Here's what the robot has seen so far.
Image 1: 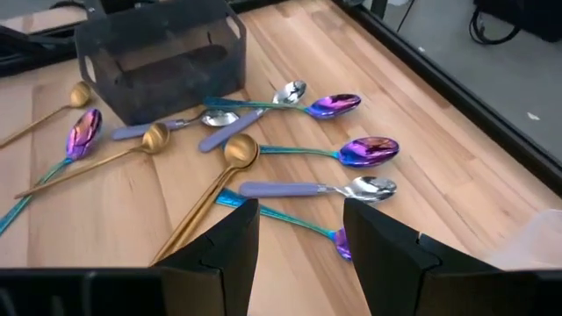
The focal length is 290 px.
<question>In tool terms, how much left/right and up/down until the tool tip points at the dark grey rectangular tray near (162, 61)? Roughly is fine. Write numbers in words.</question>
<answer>nineteen centimetres to the left, then four centimetres up</answer>
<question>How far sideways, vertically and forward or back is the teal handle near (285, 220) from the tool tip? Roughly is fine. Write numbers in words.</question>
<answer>zero centimetres to the left, then eleven centimetres down, then sixteen centimetres forward</answer>
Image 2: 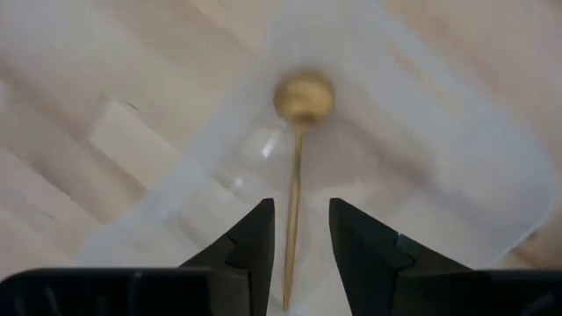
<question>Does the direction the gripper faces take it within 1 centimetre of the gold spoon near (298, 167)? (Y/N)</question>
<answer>N</answer>
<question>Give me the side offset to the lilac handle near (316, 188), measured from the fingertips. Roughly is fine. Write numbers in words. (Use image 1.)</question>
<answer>three centimetres to the right</answer>
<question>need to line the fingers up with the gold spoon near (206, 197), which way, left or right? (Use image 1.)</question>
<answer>left</answer>
